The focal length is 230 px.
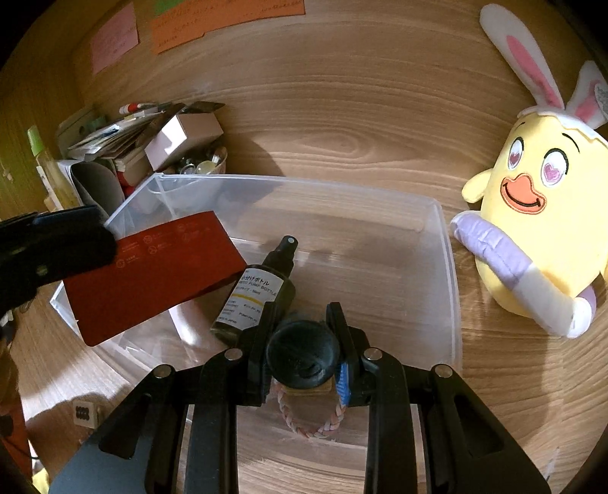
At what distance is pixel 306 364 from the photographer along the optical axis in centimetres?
7.7

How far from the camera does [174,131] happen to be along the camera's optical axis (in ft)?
0.658

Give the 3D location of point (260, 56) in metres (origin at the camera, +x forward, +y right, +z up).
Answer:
(0.182, -0.042, 0.207)

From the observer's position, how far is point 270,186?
0.559ft

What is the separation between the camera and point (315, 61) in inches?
6.91

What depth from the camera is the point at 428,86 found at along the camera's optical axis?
0.158 metres

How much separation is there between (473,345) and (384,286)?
9.6 centimetres

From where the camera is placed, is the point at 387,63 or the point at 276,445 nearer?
the point at 276,445

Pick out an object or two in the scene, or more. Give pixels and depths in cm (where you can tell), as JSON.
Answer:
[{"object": "dark pump bottle", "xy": [255, 293], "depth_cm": 13.9}, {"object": "clear plastic bin", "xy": [445, 244]}, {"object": "yellow chick plush", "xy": [532, 213]}, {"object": "table", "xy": [342, 114], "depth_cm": 21.3}, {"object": "red card", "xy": [152, 274], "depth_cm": 12.2}]

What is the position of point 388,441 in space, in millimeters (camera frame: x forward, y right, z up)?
(40, 22, -47)

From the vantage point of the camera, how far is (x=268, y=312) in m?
0.104

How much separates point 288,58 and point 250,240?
0.641ft

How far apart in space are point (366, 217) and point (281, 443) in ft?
0.557

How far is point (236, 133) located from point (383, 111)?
17.7cm

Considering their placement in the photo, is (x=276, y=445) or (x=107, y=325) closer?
(x=107, y=325)

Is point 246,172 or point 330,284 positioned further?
point 246,172

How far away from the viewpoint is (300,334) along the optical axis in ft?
0.272

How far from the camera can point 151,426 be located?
0.133 ft
